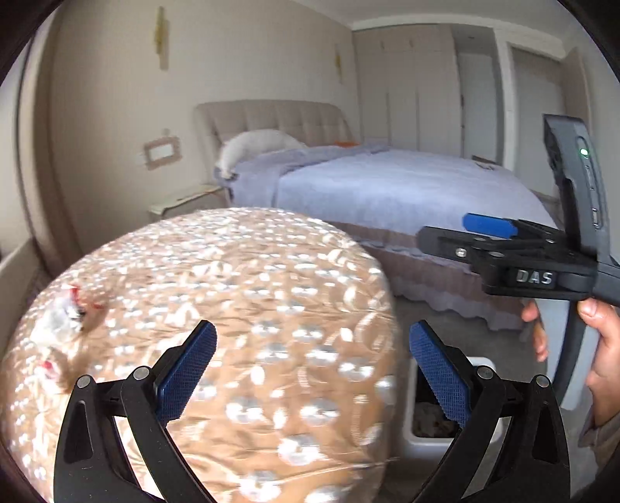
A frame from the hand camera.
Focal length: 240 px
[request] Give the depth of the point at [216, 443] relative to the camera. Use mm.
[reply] 121 mm
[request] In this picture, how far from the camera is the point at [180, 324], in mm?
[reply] 232 mm
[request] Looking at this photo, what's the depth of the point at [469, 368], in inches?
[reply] 2.5 in
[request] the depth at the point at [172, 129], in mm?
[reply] 1288 mm
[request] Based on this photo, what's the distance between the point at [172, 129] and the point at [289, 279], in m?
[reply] 1.670 m
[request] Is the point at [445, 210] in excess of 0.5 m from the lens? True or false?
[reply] true
